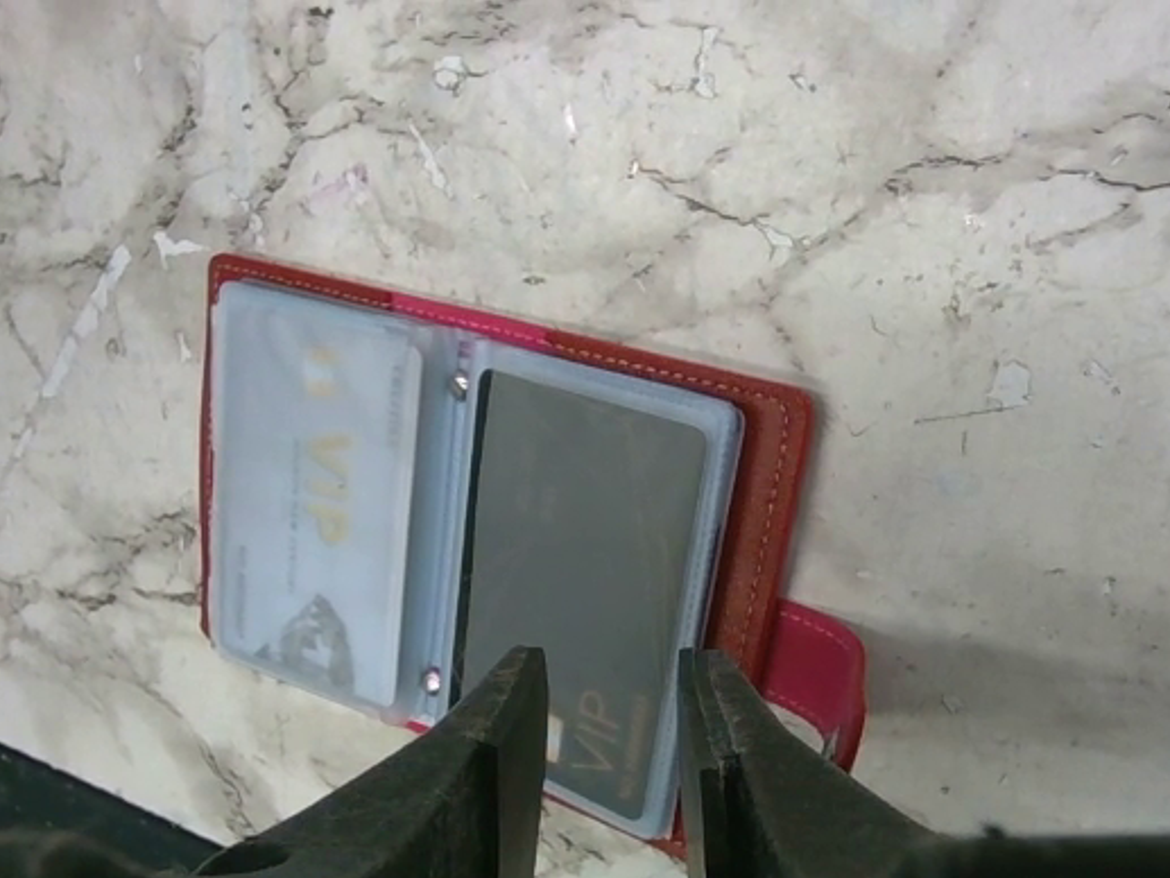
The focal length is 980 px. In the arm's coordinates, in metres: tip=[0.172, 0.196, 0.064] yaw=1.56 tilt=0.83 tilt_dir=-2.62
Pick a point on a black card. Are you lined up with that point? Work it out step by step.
Black card: pixel (589, 478)
Where the gripper would land if lowered vertically: (738, 601)
Error right in the image ≈ -0.029 m
Error up in the image ≈ 0.024 m
Image right, in the arm's axes = (cos(yaw), sin(yaw)) = (cos(1.56), sin(1.56)) = (0.011, 1.000)
Image up, in the arm's axes = (-sin(yaw), cos(yaw)) = (-1.000, 0.011)
Move = error right × image right + error up × image up = -0.029 × (0.011, 1.000) + 0.024 × (-1.000, 0.011) = (-0.024, -0.029) m
New position = tip + move = (0.172, 0.196) + (-0.024, -0.029) = (0.148, 0.167) m
Length of the move = √((-0.024)² + (-0.029)²) = 0.038 m
Lined up (within 0.02 m)? 0.038 ≥ 0.02, so no
